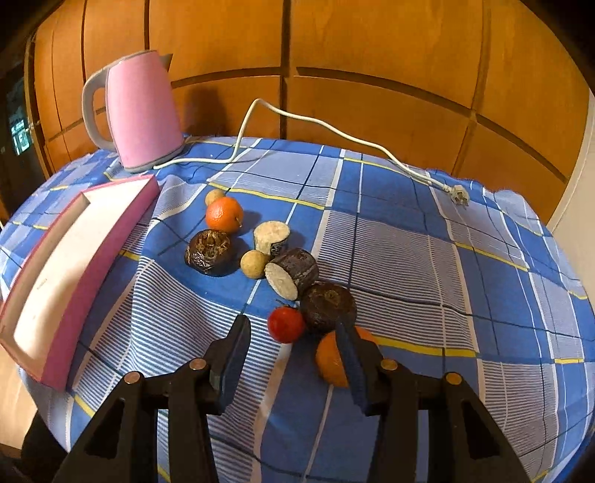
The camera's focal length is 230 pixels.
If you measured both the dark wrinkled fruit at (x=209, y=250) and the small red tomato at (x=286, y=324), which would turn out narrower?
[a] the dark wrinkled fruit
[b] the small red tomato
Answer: b
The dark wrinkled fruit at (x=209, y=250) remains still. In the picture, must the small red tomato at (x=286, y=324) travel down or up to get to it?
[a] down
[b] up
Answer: b
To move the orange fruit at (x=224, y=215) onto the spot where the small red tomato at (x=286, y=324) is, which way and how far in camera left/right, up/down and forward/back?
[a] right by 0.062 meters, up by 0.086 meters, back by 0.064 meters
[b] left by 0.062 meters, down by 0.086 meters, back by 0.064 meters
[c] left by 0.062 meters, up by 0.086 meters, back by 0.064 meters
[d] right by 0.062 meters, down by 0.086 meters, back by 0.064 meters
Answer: d
